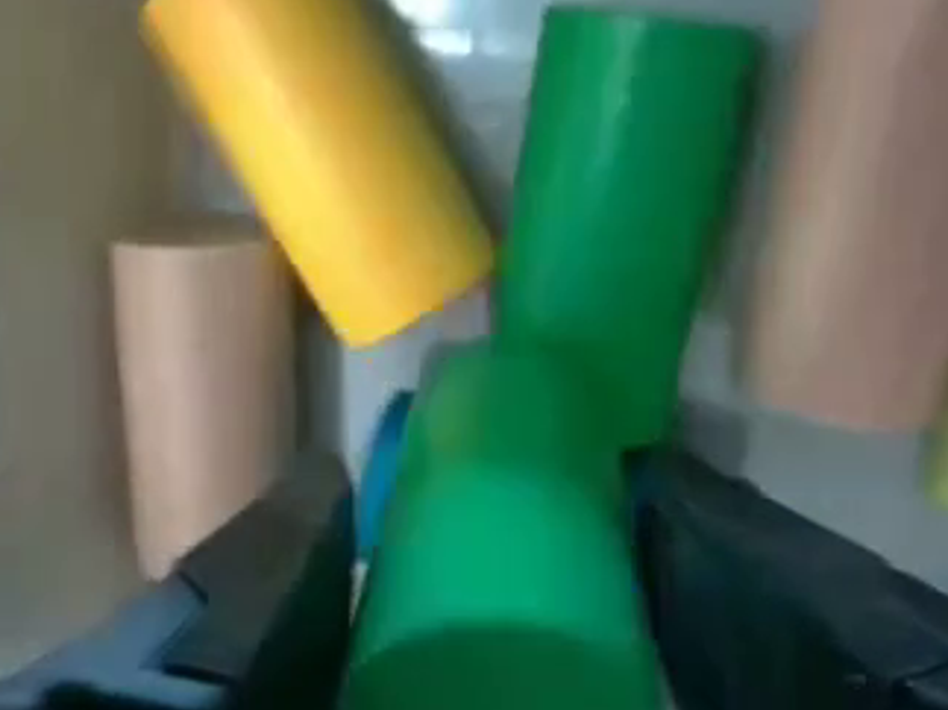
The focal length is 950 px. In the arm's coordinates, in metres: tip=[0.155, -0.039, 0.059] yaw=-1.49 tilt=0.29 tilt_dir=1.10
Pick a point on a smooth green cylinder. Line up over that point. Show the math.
Smooth green cylinder: at (503, 602)
Spot straight below the gripper: (492, 497)
Error right in the picture ≈ 0.006 m
Error up in the picture ≈ 0.004 m
Picture right, in the arm's axes = (cos(yaw), sin(yaw)) = (cos(-1.49), sin(-1.49)) = (0.081, -0.997)
Picture up, in the arm's axes = (-sin(yaw), cos(yaw)) = (0.997, 0.081)
Move = error right × picture right + error up × picture up = 0.006 × (0.081, -0.997) + 0.004 × (0.997, 0.081) = (0.004, -0.006) m
New position = tip + move = (0.155, -0.039) + (0.004, -0.006) = (0.159, -0.045) m
Length of the move = √(0.004² + (-0.006)²) = 0.007 m
Lined up to begin with (within 0.02 m)? 0.007 < 0.02, so yes
